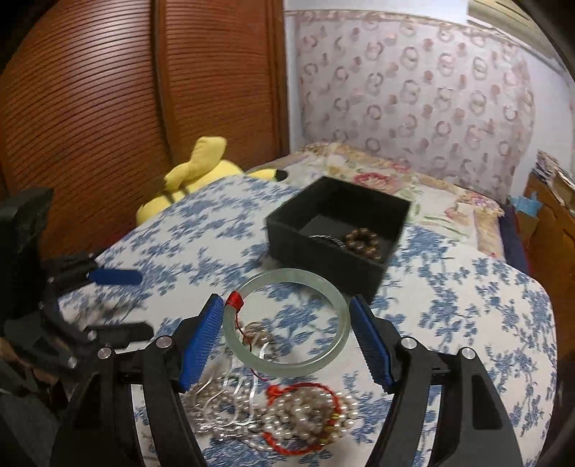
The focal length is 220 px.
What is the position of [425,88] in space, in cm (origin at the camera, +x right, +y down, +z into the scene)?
(116.6, -128.6, 123.2)

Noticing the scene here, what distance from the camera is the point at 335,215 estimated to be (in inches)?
12.22

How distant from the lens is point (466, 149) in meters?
1.300

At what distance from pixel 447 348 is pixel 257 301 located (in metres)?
0.197

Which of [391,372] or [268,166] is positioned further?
[268,166]

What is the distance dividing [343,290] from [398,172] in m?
1.201

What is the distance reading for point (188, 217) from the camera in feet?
1.140

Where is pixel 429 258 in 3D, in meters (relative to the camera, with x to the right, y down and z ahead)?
(0.184, 0.021, 0.240)

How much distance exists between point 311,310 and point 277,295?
0.125 feet

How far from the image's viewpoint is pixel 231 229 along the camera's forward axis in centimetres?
31.2

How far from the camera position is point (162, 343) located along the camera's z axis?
69mm

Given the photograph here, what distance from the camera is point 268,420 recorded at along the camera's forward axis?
118 mm

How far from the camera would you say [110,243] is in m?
0.690

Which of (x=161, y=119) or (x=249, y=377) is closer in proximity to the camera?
(x=249, y=377)

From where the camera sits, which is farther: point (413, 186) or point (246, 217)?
point (413, 186)

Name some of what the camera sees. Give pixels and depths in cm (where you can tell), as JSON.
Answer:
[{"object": "pale green jade bangle", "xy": [287, 276]}, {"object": "box", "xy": [323, 259], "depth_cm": 20.4}, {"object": "brown bead bracelet", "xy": [360, 240]}]

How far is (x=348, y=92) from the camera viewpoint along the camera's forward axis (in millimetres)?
1657

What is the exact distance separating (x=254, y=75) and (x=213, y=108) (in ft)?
1.141
